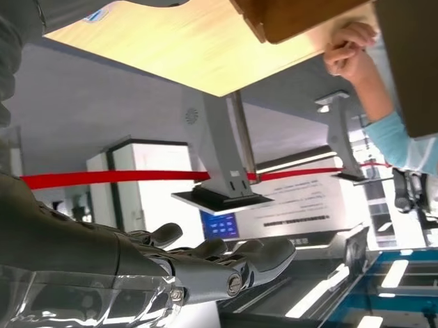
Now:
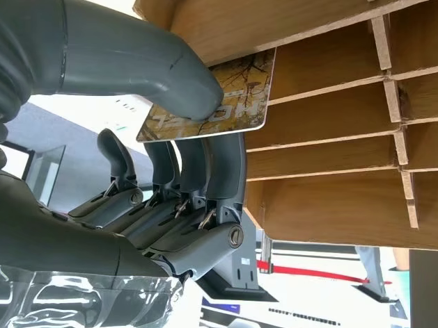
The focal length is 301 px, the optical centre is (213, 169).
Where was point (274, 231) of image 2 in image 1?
[274, 35]
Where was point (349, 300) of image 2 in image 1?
[331, 193]
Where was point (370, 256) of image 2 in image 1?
[341, 144]
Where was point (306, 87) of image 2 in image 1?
out of view
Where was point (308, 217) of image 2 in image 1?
[301, 9]
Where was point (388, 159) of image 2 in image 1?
out of view
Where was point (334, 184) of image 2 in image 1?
out of view
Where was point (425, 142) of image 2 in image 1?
out of view
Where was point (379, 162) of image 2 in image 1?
out of view
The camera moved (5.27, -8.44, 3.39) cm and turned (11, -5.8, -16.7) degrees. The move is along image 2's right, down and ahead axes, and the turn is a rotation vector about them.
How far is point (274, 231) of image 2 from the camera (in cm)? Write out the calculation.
Same point in image 1: (274, 35)
Lens distortion: small
With the camera's turn undone = (274, 35) rotated by (-11, 5.8, 16.7) degrees = (329, 122)
Parallax in y = 122 - 231 = -109 px
Pixels from centre = 122 - 169 = -47 px
Depth = (focal length * move down - pixels from centre * move ahead) / parallax = (301 * (-8.44) - (-47) * 3.39) / (-109) = (-2540.44 - (-159.33)) / (-109) = -2381.11 / (-109) = 21.8 cm
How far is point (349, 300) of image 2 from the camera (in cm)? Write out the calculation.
Same point in image 1: (331, 193)
Lens distortion: small
With the camera's turn undone = (331, 193) rotated by (-11, 5.8, 16.7) degrees = (352, 296)
Parallax in y = 296 - 300 = -4 px, too small to triangulate
Depth ≈ 568.8 cm
